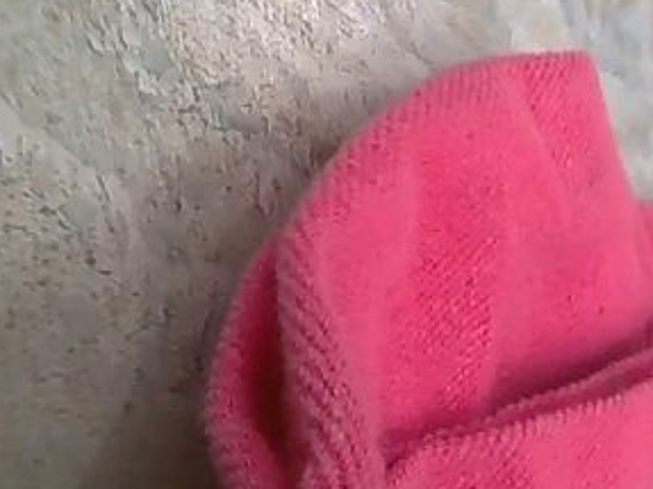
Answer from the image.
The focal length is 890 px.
**Quick check: how far is the pants at (610,465) from point (513,32) in centimetres? No need to be exact.**
8

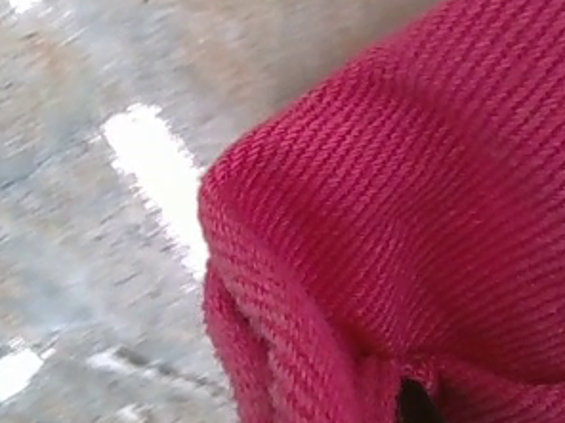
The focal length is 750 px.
**Quick check: how far is point (510,145) from point (52,225) in centimetres? No need to be exact.**
6

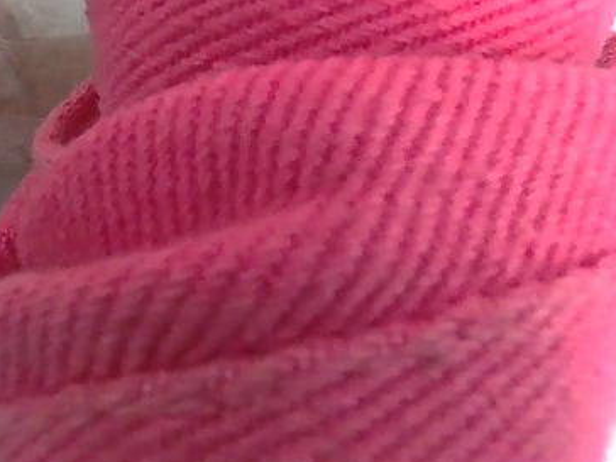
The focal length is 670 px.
**Quick check: how far is point (550,83) from point (222,16) in centimetres? No need to be exact.**
3

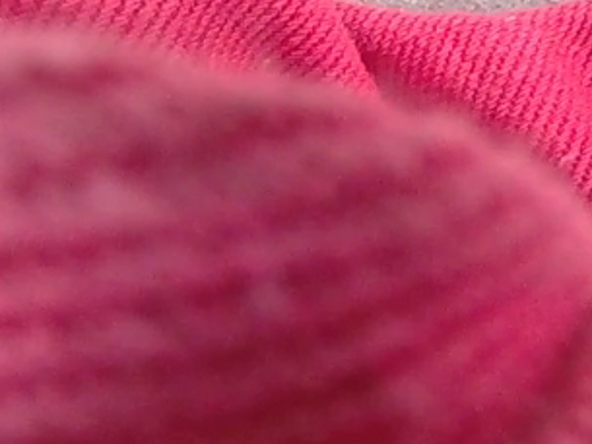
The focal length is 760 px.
**Quick check: how far is point (439,90) from point (80,10) in centimetres? No need to be exact.**
4

